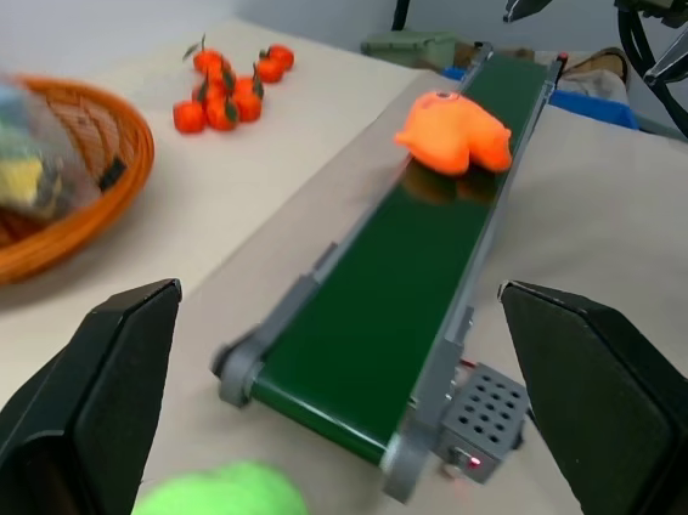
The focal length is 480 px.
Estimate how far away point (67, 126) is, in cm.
45.9
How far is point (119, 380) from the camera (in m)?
0.070
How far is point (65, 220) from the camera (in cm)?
34.6
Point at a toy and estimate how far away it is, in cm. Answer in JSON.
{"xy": [449, 131], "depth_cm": 39.0}
